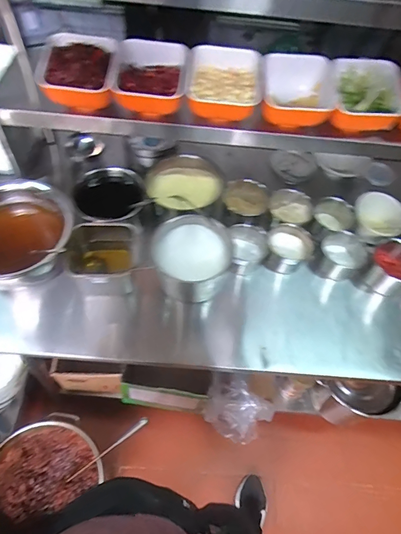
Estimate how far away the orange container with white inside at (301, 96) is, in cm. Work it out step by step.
Opposite edges: (297, 54), (297, 128)
Actual size ≈ 17.5 cm
Size in the image = 128 - 54 = 74 px
Focal length ≈ 370 px
Distance = focal length · actual size / size in the image = 370 · 17.5 / 74 = 87.5 cm
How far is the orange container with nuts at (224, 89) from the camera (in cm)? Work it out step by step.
Opposite edges: (222, 46), (222, 123)
Actual size ≈ 18.2 cm
Size in the image = 123 - 46 = 77 px
Distance = focal length · actual size / size in the image = 370 · 18.2 / 77 = 87.5 cm
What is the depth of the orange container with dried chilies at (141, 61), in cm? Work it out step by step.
Opposite edges: (149, 40), (149, 119)
Actual size ≈ 18.3 cm
Size in the image = 119 - 40 = 79 px
Distance = focal length · actual size / size in the image = 370 · 18.3 / 79 = 85.7 cm
